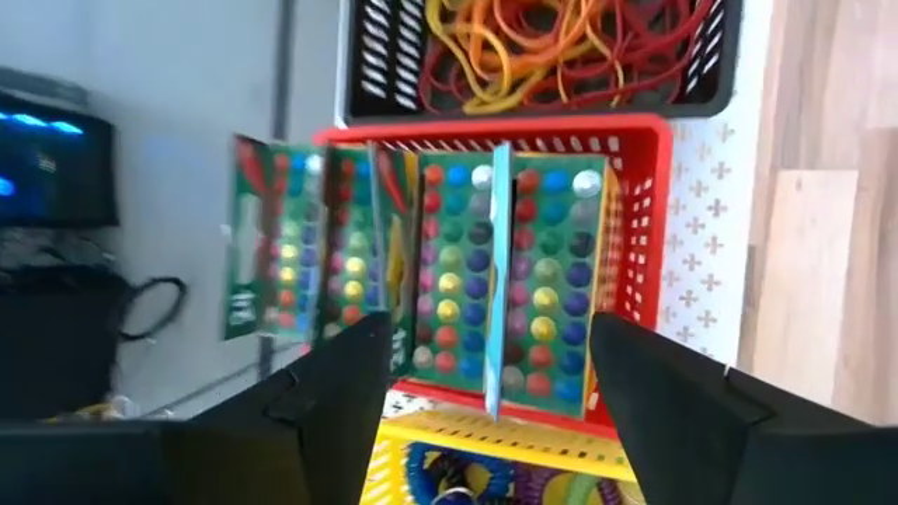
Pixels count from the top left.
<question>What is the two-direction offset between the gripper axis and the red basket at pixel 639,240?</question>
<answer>Right: 2.2 in; up: 0.2 in</answer>
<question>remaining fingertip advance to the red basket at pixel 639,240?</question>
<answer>About 2.3 in</answer>
